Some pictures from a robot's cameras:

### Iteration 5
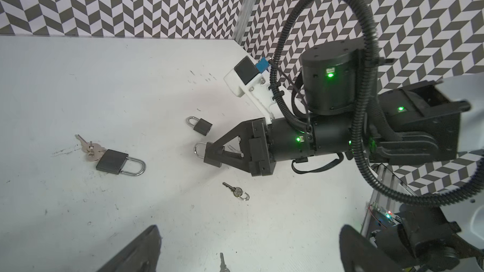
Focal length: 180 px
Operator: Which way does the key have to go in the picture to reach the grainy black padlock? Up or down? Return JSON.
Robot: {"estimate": "up"}
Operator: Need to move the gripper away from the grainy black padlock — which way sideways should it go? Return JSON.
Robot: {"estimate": "right"}
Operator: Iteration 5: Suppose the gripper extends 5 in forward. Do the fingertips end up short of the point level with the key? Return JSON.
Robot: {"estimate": true}

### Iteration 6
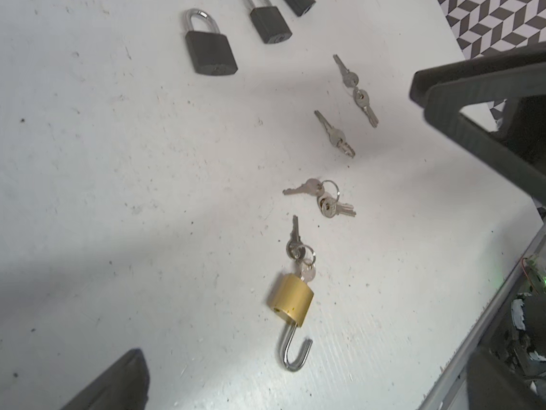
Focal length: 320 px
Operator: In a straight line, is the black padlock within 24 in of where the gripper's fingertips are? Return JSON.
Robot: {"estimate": true}
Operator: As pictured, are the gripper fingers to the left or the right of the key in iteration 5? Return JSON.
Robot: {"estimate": "right"}
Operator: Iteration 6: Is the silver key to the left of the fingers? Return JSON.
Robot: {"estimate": false}
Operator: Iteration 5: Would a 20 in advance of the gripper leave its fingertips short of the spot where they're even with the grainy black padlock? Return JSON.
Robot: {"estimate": false}
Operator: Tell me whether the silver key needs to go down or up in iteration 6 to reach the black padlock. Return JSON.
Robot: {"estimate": "up"}
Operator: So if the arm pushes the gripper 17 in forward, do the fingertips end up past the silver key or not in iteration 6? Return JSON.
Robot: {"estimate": true}
